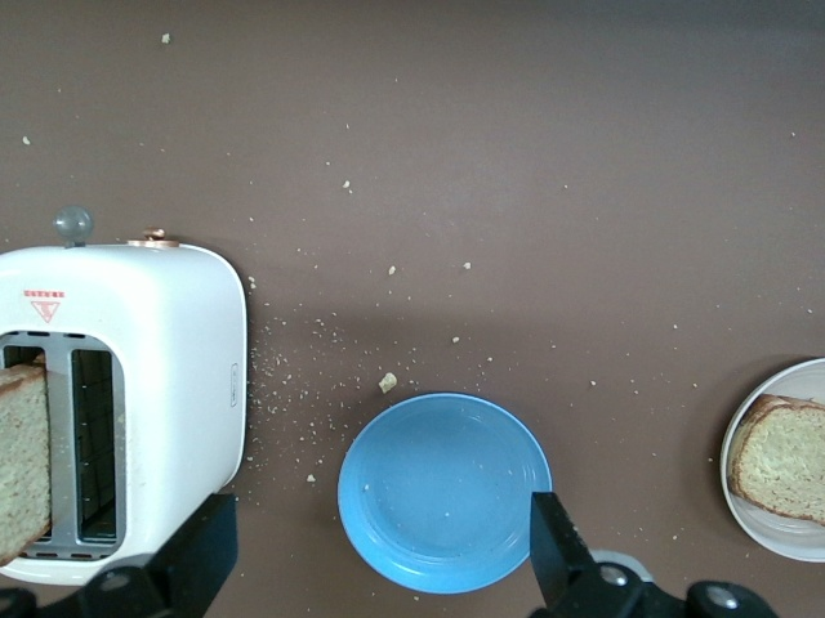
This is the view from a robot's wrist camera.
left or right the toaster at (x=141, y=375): left
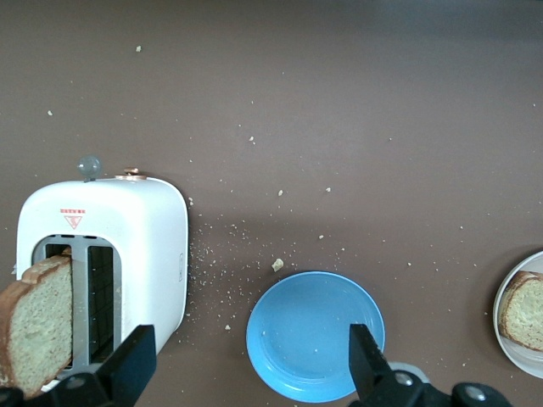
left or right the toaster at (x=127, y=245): left
